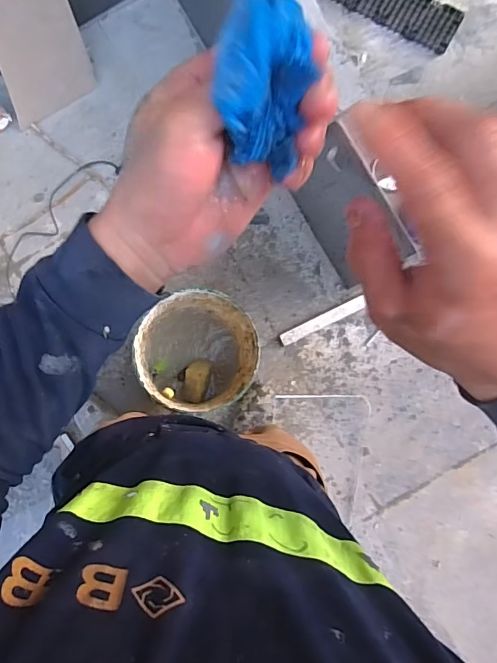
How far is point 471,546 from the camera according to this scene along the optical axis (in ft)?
4.76

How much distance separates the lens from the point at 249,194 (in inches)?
10.53

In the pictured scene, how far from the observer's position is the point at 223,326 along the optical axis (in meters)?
1.24

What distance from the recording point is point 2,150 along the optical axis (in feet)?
4.28

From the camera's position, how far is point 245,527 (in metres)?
0.30

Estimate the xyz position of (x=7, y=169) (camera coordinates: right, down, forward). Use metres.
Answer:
(-0.749, -0.487, 1.324)

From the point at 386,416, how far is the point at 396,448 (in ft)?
0.35

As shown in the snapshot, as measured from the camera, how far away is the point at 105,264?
0.787 ft

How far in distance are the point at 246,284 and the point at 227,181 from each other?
3.826 ft

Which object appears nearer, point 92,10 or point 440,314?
point 440,314

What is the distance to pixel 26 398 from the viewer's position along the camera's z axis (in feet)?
0.85

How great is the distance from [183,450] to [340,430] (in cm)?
109.6

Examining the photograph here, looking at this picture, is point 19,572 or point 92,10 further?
point 92,10

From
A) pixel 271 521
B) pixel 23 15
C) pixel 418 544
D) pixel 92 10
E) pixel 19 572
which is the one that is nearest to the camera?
pixel 19 572

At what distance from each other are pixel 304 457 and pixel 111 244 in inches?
20.02

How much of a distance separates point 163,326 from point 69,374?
95.4 centimetres

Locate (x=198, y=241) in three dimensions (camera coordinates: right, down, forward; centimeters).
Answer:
(-3.1, -4.6, 25.0)

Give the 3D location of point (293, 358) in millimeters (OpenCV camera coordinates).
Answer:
(112, 95, 1431)

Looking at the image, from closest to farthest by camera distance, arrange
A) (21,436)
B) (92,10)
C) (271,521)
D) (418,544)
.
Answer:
(21,436)
(271,521)
(92,10)
(418,544)

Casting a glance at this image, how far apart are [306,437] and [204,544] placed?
1146mm

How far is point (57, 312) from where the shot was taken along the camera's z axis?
0.24 m

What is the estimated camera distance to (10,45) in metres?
1.15

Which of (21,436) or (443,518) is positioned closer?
(21,436)
